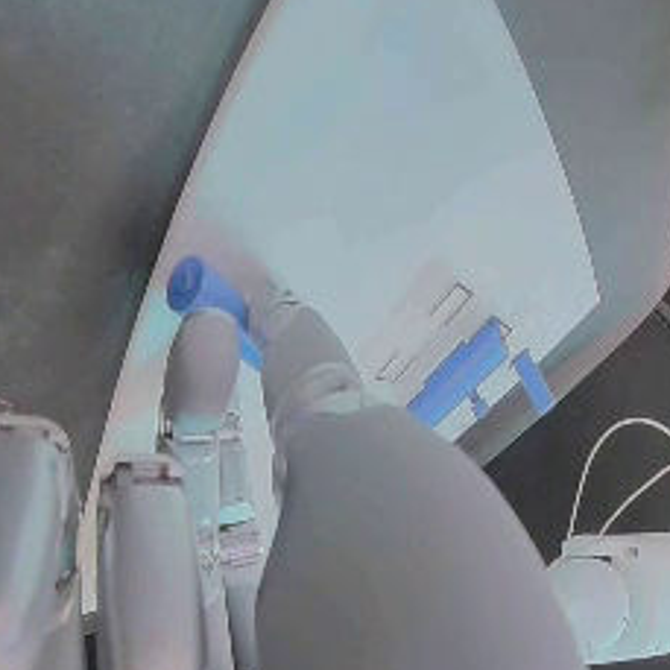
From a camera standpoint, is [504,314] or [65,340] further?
[504,314]

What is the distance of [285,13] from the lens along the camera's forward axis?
3.23 inches

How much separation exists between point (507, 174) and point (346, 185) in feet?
0.251

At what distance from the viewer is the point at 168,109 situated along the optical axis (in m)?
0.086

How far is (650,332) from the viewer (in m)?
0.631

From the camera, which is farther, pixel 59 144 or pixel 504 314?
pixel 504 314

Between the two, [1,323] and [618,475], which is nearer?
[1,323]

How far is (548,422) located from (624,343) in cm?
19.7

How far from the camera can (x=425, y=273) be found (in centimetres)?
17.3

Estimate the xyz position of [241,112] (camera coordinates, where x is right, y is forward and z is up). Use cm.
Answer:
(-2.1, 9.2, 4.4)

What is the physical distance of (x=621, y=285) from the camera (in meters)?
0.369

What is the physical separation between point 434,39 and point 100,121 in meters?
0.086

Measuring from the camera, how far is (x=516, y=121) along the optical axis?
0.454ft

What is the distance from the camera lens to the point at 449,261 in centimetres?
17.6

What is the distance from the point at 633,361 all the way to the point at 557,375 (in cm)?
30.5

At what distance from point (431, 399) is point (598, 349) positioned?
477mm

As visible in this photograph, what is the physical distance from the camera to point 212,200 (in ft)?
0.339

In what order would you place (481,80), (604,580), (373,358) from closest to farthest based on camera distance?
(481,80) → (373,358) → (604,580)

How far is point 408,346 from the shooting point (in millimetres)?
186

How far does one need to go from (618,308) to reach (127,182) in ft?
1.737

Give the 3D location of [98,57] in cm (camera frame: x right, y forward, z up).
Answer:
(-4.7, 6.9, 4.9)

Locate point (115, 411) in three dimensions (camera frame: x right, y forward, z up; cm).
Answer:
(-8.2, 13.4, -2.0)

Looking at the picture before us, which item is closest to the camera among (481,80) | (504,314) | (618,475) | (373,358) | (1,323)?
(1,323)
